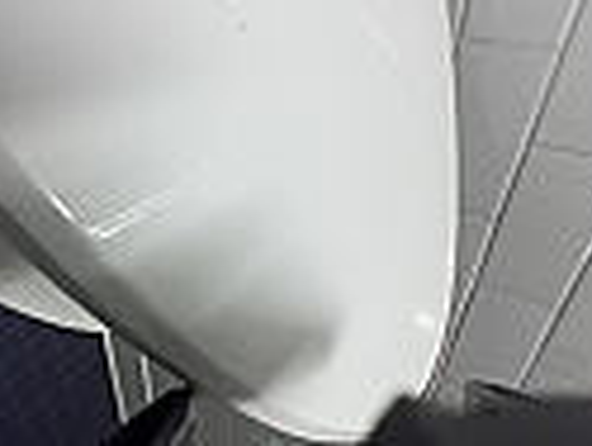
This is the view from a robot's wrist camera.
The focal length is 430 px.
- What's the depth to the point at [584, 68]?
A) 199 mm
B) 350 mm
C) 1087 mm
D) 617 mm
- B) 350 mm
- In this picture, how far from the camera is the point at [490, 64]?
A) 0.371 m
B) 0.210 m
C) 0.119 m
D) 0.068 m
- A) 0.371 m
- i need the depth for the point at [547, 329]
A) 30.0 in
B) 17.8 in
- B) 17.8 in
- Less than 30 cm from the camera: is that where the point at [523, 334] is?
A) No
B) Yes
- A) No
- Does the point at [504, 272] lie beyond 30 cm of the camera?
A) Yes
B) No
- A) Yes
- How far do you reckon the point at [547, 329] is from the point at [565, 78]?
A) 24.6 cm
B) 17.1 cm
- A) 24.6 cm
